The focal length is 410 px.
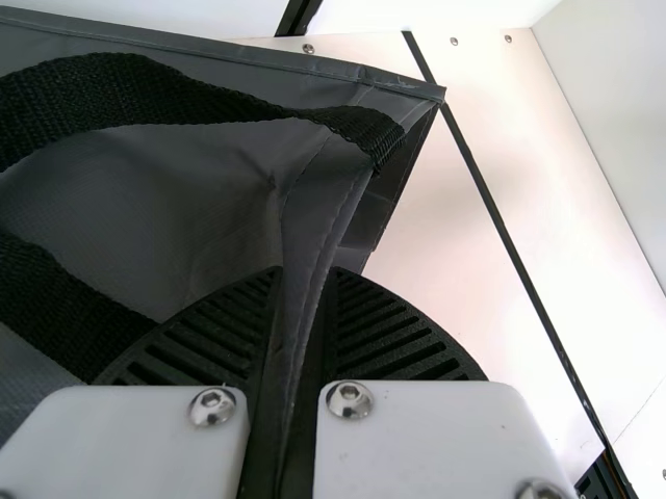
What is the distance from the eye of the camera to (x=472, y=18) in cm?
60.2

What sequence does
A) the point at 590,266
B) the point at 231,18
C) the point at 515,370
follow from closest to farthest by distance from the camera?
the point at 231,18 → the point at 515,370 → the point at 590,266

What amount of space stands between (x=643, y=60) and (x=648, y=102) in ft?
0.200

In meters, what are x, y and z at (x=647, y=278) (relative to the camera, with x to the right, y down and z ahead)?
(0.517, 0.057, 0.660)

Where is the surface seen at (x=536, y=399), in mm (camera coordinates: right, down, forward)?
(241, 185, 476)

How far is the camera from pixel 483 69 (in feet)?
2.024

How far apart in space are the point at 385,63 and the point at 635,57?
39.8 cm

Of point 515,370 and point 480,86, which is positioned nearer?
point 515,370

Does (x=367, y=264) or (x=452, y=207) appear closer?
(x=367, y=264)

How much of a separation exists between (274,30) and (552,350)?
0.510 metres

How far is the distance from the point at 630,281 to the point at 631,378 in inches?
6.16

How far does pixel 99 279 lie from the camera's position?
0.813 feet

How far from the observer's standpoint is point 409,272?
445mm

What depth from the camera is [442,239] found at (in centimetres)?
48.1

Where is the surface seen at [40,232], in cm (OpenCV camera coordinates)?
(-17.2, -0.6, 23.6)

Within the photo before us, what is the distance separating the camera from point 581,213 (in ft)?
2.052

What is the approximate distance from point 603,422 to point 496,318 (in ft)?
0.685

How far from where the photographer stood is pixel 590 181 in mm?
664

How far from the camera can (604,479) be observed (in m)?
0.484

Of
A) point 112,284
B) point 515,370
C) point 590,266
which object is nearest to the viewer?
point 112,284

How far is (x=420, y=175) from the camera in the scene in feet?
1.622

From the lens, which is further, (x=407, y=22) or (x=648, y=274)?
(x=648, y=274)

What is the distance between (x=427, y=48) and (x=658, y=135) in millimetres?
380
